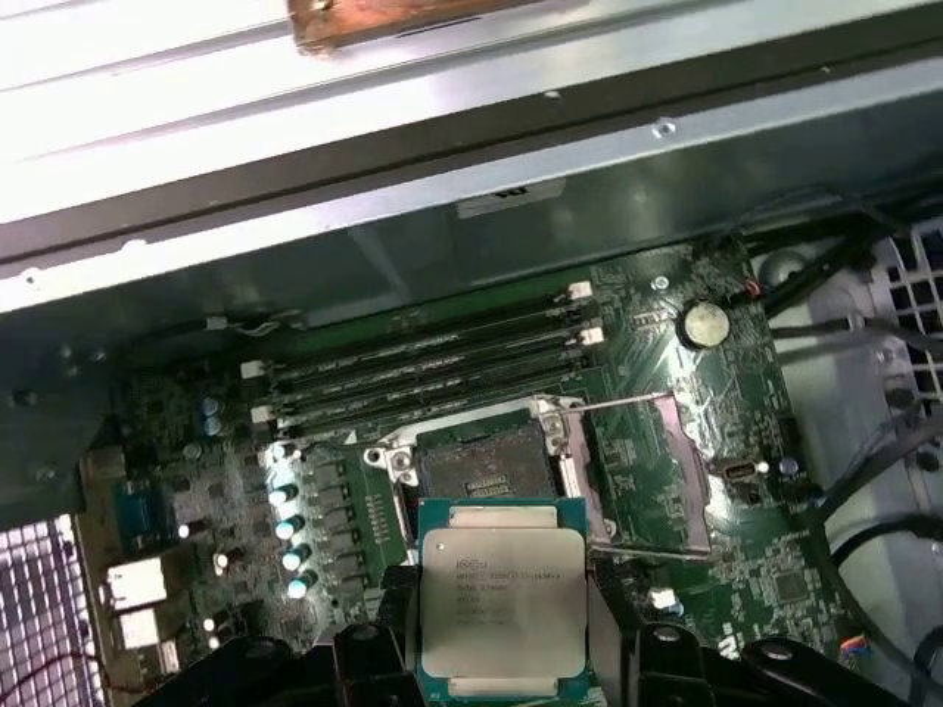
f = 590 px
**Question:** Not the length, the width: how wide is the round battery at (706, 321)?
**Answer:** 24 mm

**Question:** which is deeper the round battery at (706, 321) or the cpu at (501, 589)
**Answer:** The round battery

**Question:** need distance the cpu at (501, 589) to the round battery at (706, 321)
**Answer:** 166 mm

